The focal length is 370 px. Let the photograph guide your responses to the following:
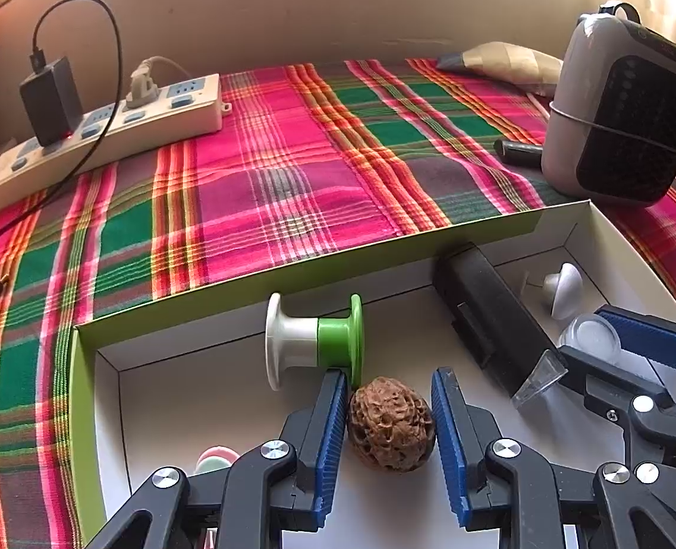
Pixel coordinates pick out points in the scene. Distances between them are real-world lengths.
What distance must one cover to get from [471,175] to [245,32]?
34.2 centimetres

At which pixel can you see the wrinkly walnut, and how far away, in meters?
[391, 432], 0.096 meters

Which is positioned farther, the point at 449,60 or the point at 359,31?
the point at 359,31

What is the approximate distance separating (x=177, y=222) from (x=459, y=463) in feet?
0.61

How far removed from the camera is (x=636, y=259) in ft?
0.43

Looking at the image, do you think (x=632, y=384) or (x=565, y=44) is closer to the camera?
(x=632, y=384)

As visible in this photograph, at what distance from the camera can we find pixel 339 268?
134mm

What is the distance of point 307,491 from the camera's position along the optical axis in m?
0.07

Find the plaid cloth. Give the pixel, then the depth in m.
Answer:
(281, 179), 0.214 m

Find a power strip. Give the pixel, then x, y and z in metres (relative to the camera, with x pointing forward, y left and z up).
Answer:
[109,138], at (0.232, 0.182, 0.105)

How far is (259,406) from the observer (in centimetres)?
12.8

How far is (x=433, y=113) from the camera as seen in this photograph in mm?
286

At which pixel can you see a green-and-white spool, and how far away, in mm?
(314, 343), 117 mm

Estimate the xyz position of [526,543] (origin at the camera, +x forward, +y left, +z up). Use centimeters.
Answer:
(4.4, -3.1, -4.7)

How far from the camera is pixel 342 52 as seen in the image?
416mm

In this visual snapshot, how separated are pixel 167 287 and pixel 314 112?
0.19 meters

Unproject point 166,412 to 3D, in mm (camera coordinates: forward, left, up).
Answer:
(125, 68, -52)

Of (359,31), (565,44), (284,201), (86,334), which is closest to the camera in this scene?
(86,334)

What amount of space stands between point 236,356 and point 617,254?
0.604 feet

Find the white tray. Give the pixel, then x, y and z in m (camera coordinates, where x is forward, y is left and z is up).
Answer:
[109, 357], at (0.125, 0.094, -0.032)

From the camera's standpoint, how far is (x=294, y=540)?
3.82 inches

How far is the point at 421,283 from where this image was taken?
15.7 cm
